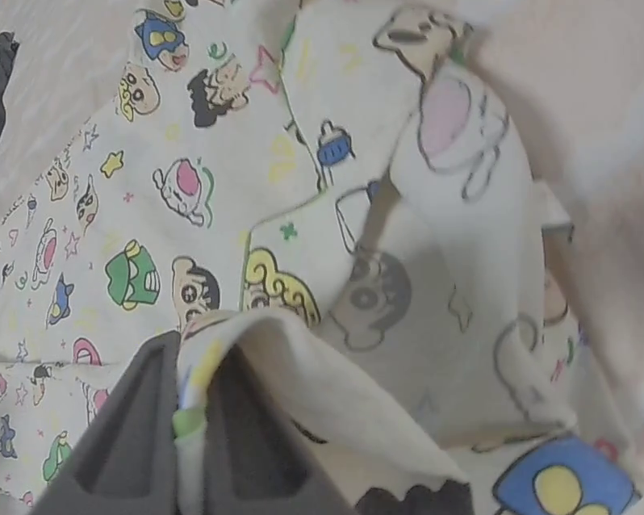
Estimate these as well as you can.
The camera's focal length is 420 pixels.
[INFO] further back: the surface at (33, 362) or the surface at (488, 76): surface at (33, 362)
[INFO] the surface at (290, 265) z distance from camera (mm): 183
[INFO] shallower of the surface at (453, 274) and the surface at (122, 268): surface at (453, 274)
[INFO] the surface at (89, 202) distance from lens (mm): 299
[INFO] sensor-to-surface at (91, 363) distance (mm): 266
[INFO] line length the surface at (91, 363) to the surface at (290, 265) (mm): 179
